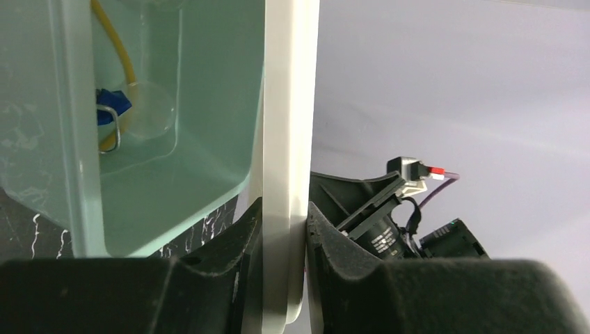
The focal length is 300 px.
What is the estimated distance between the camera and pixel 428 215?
0.614 meters

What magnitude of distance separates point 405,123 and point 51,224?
1.947 feet

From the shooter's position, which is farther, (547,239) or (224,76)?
(547,239)

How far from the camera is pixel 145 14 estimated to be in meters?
0.324

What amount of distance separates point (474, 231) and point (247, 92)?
0.524 meters

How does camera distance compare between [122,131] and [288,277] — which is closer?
[288,277]

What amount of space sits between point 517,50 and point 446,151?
8.81 inches

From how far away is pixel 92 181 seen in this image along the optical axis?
0.529ft

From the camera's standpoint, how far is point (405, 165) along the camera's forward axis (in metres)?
0.330

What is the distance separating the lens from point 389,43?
2.034ft

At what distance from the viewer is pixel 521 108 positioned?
560 mm

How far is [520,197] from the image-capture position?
567mm

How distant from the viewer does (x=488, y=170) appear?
0.580 meters

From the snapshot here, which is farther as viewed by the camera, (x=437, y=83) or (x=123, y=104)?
(x=437, y=83)

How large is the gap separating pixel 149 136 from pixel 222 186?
0.413 feet

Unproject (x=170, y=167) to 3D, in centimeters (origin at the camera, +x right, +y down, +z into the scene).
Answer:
(-13.0, -0.3, 32.8)

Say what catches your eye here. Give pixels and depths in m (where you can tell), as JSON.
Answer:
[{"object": "lid", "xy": [289, 104], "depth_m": 0.098}, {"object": "small glass dish", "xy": [149, 112]}, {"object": "bin", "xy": [181, 168], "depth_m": 0.328}]

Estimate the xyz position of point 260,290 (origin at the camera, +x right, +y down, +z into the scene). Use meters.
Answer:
(-0.011, 0.045, 0.112)
